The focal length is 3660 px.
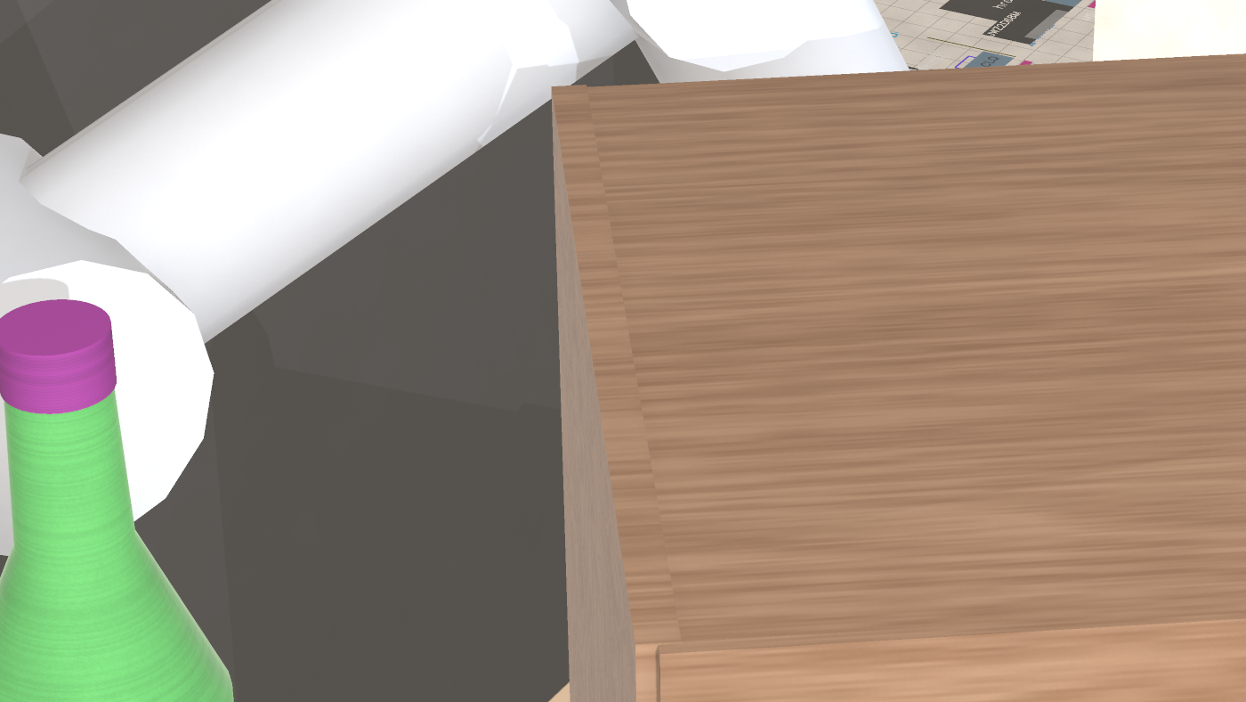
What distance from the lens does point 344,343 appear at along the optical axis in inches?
60.92

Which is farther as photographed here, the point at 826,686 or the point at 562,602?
the point at 562,602

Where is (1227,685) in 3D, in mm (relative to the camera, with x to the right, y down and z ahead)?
(130, 72, 785)

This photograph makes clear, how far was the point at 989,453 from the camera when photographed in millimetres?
839

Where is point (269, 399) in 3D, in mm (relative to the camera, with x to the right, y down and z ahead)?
(-146, 20, 1506)

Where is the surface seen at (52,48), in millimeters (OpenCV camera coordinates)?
(-206, -109, 1325)

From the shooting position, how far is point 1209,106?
998 millimetres

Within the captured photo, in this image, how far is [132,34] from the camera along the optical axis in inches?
53.72

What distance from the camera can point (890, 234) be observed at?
3.068 feet

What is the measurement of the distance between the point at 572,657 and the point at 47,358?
22.2cm

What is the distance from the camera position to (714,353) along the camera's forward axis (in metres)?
0.882

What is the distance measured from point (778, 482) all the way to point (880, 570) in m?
0.043

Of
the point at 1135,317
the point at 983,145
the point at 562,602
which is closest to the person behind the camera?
the point at 1135,317

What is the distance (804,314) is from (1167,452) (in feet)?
0.346

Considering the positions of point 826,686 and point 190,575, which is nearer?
point 826,686

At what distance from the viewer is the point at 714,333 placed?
0.891 m

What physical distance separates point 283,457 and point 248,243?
0.490 metres

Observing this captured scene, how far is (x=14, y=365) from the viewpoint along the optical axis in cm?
92.7

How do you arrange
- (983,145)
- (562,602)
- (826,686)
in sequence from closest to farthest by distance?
(826,686) → (983,145) → (562,602)

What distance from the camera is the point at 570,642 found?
1087mm

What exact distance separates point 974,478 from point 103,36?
604mm

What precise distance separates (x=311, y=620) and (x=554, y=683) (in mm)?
241

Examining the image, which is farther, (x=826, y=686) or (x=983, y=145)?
(x=983, y=145)
